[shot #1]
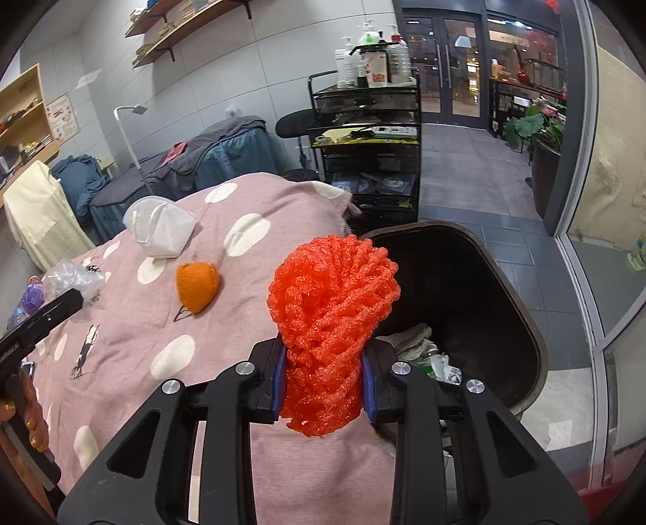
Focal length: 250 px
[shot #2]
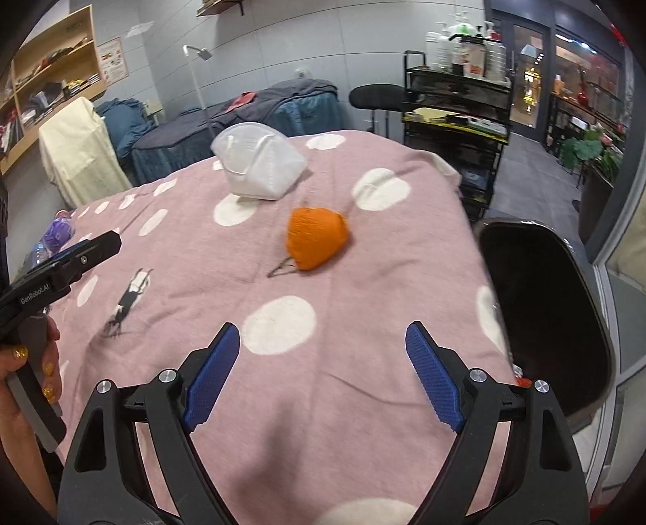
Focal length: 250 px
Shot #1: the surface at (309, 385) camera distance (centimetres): 8.3
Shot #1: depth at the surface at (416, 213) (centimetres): 78.6
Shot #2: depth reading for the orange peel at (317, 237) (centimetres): 23.8
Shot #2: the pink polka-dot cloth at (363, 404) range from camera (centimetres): 12.6
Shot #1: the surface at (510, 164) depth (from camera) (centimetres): 210.3
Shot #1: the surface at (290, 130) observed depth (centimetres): 108.2
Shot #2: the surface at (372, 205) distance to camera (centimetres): 25.9
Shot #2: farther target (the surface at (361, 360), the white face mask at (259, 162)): white face mask at (259, 162)
